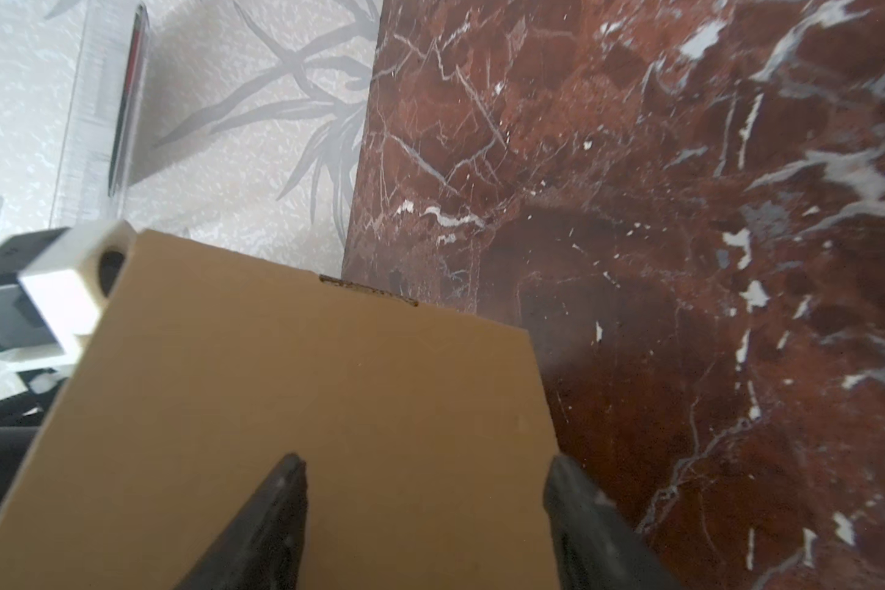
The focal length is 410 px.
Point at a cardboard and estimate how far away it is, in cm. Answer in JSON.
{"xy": [242, 363], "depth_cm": 11.9}
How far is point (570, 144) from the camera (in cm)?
28.6
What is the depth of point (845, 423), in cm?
15.1
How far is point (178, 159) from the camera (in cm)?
65.8
